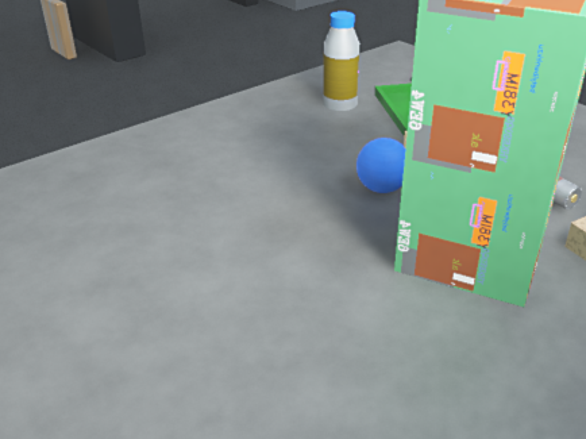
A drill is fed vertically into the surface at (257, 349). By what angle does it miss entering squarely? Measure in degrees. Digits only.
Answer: 0
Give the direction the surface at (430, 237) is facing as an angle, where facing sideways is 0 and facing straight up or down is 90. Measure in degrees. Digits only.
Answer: 0
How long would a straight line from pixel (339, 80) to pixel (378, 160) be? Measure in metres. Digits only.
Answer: 0.223
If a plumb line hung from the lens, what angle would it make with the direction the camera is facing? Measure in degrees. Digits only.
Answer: 56
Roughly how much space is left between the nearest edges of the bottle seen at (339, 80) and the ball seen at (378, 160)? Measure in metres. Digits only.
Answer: 0.174
